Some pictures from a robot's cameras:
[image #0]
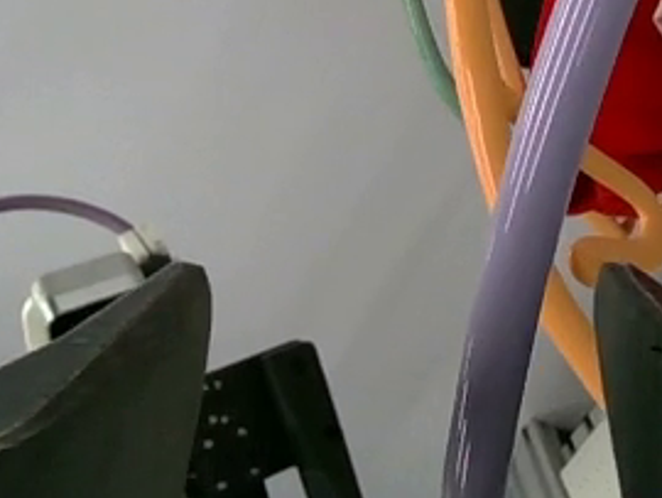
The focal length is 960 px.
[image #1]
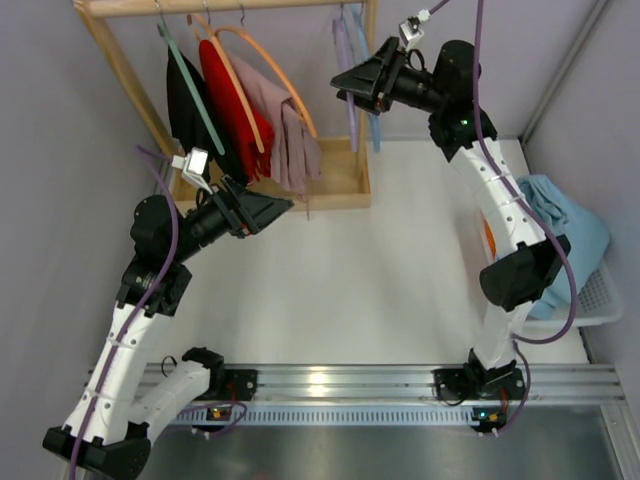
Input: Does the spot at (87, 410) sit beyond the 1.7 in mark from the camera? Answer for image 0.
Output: Yes
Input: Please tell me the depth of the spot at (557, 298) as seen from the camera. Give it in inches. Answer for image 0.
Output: 8.5 in
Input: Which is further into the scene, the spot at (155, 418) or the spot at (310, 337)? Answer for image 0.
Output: The spot at (310, 337)
